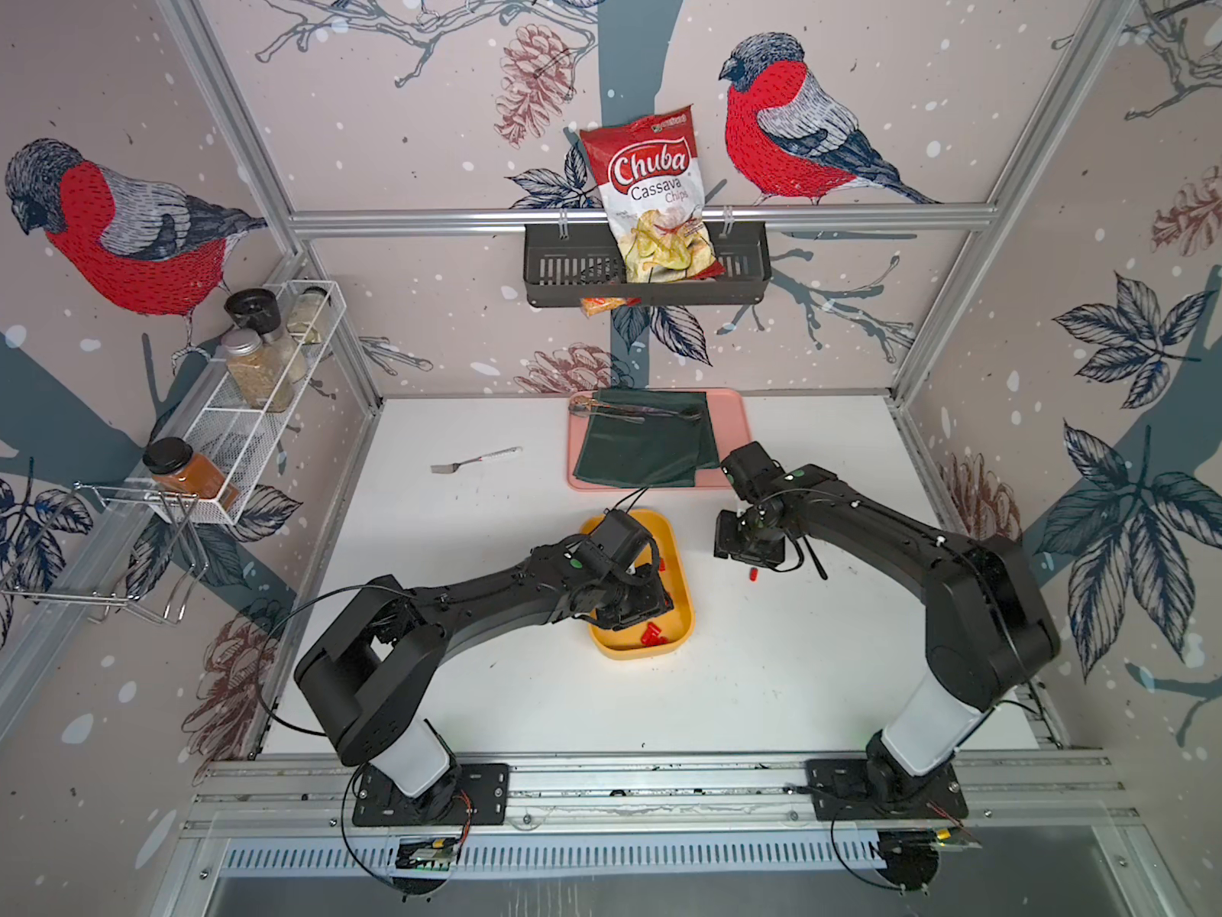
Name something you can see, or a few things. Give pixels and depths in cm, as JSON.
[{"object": "chrome wire holder", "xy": [140, 556], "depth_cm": 68.6}, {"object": "aluminium frame crossbar", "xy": [303, 221], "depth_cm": 94.3}, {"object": "black wire hanging basket", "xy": [564, 270], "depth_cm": 108.1}, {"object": "Chuba cassava chips bag", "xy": [648, 170], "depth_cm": 83.0}, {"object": "orange spice jar black lid", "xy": [172, 462], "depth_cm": 59.6}, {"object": "white wire spice rack", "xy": [202, 473], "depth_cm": 64.7}]
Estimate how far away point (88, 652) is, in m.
0.63
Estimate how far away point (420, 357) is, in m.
1.21
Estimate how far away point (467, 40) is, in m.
0.78
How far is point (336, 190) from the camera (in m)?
0.92
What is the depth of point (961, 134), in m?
0.88
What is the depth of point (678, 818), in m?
0.74
